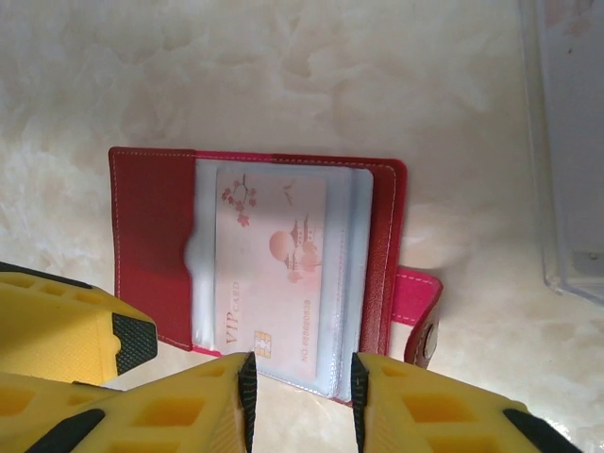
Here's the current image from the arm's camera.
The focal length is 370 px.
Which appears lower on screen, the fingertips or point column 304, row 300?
the fingertips
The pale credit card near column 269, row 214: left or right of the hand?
left
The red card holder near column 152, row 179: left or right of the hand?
left
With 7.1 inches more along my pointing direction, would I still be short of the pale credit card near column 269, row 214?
nope
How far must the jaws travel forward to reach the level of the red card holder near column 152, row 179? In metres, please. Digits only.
0.123
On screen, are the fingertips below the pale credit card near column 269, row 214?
yep
